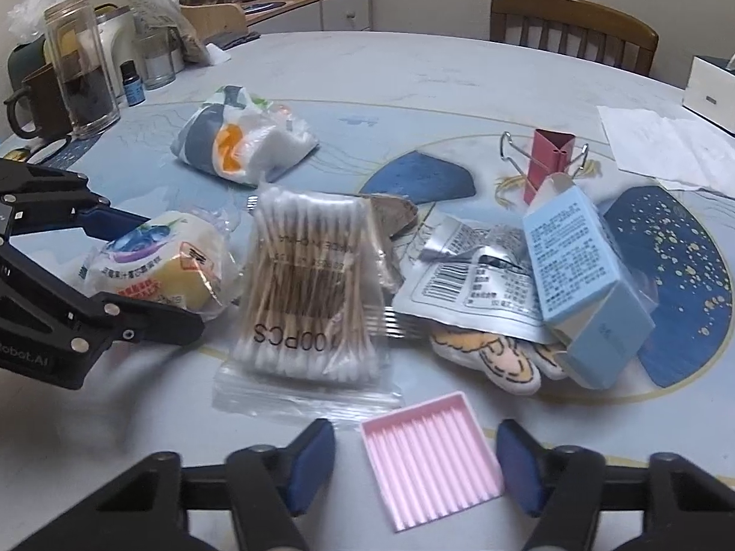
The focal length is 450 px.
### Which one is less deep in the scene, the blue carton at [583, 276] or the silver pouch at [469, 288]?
blue carton

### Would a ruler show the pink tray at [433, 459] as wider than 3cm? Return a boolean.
True

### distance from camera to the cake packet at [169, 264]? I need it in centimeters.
17

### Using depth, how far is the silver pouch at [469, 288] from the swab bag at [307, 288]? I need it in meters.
0.07

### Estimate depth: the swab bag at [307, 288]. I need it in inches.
7

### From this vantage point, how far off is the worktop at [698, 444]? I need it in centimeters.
16

